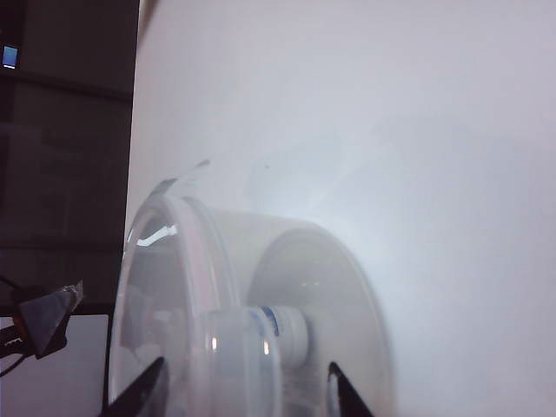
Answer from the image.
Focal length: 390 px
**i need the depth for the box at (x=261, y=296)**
259 millimetres

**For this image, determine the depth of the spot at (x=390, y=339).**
160 millimetres

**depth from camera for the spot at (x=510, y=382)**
118 millimetres

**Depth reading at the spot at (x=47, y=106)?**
2512 millimetres

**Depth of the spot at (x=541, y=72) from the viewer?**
117 millimetres

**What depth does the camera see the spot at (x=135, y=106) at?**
802 millimetres

